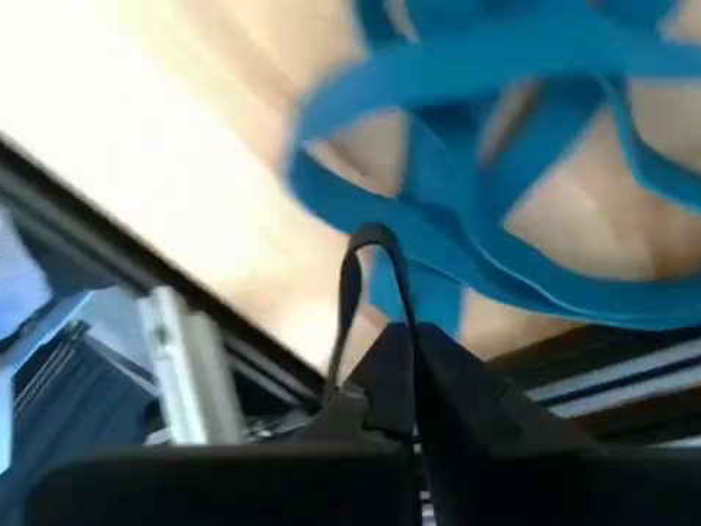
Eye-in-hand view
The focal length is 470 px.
1. Find which of the spot at (459, 51) and the spot at (9, 127) lies farther from the camera.
the spot at (9, 127)
2. Quick one: depth of the spot at (168, 366)?
17.0 cm
3. Out of the spot at (38, 214) and the spot at (202, 111), which is closer in?
the spot at (202, 111)
4. How far from the spot at (459, 51) is the spot at (38, 214)?
15.2 cm
5. How far from the camera would you say the spot at (357, 177) is?
14.7 cm
6. I'm wondering how far the spot at (357, 177) is from the spot at (202, 111).
5.0 cm
7. What's the camera depth reading for the spot at (209, 357)?
18.1 cm
